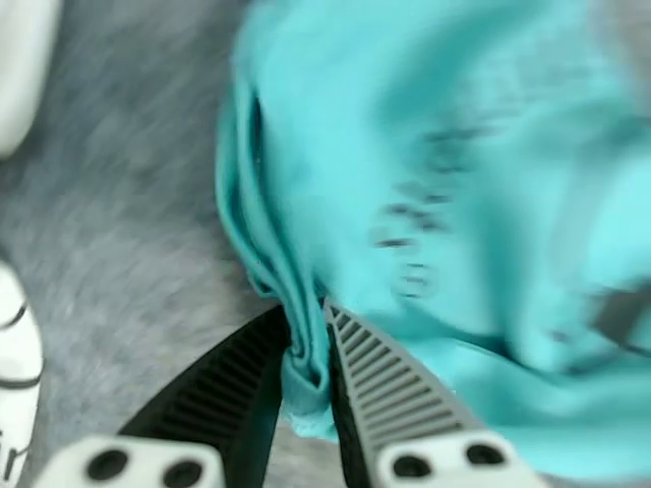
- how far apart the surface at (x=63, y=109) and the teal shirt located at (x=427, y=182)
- Somewhere around 10.3 cm.
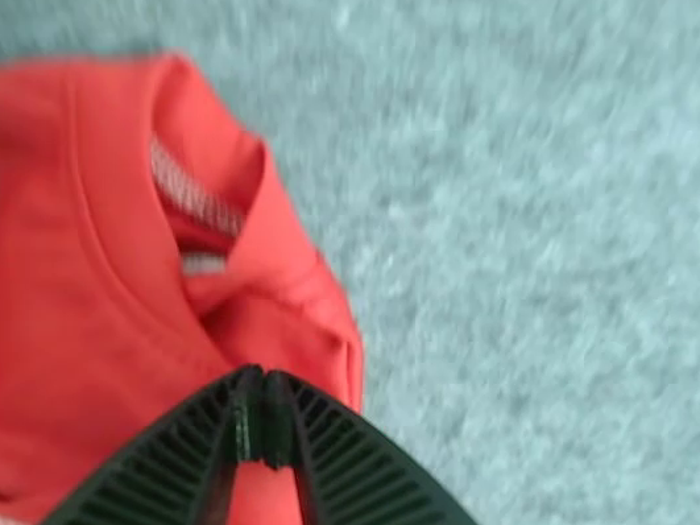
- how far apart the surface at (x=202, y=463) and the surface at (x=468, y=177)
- Somewhere around 9.4 cm.
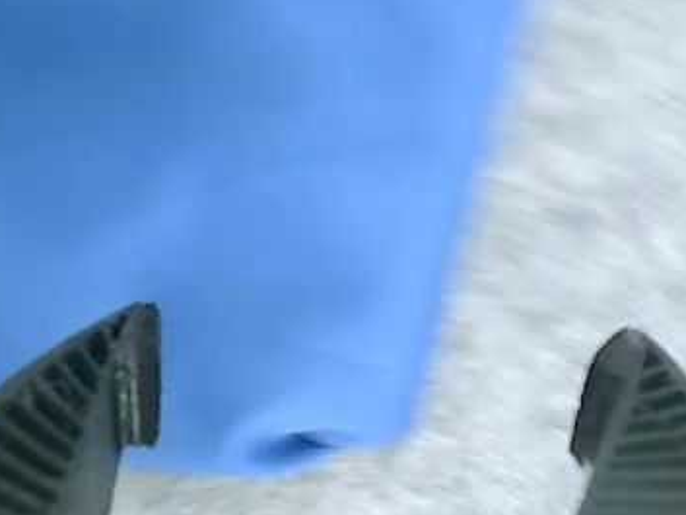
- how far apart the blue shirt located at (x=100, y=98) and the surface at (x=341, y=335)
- Somewhere around 8.5 cm.
